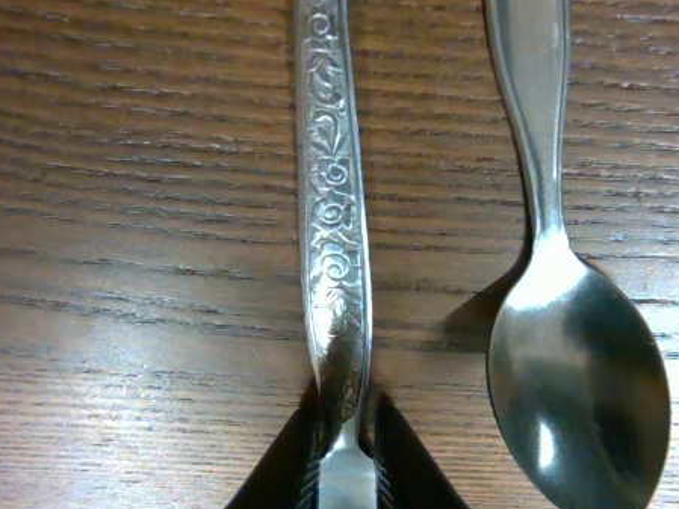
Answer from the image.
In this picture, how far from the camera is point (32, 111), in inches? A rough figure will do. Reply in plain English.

In camera coordinates, point (32, 111) has a depth of 3 inches.

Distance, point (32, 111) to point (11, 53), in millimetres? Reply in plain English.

As the crow flies, point (32, 111) to point (11, 53) is 8 millimetres.

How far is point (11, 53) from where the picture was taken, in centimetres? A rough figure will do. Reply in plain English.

Point (11, 53) lies at roughly 7 centimetres from the camera.

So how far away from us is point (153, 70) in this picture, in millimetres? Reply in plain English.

In camera coordinates, point (153, 70) has a depth of 69 millimetres.

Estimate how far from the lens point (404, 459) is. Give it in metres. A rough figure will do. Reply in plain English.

Point (404, 459) lies at roughly 0.07 metres from the camera.

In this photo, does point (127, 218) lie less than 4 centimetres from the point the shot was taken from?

No

